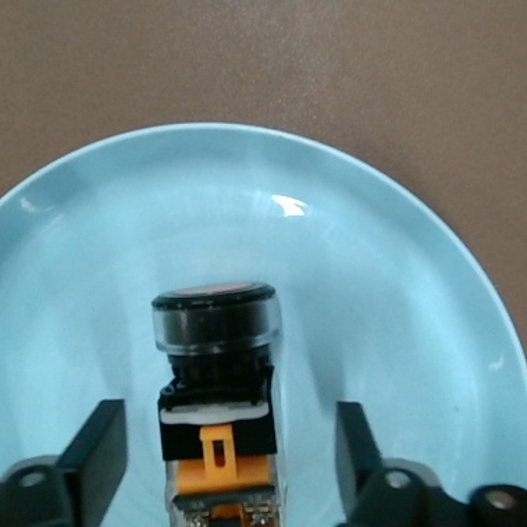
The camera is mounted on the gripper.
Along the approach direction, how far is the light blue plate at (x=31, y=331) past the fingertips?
1.0 cm

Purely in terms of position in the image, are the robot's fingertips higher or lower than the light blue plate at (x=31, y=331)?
Lower

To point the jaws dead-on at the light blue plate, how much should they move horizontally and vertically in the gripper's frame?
Left by 6.4 cm, then up by 3.3 cm

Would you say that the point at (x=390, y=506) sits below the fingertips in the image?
Yes

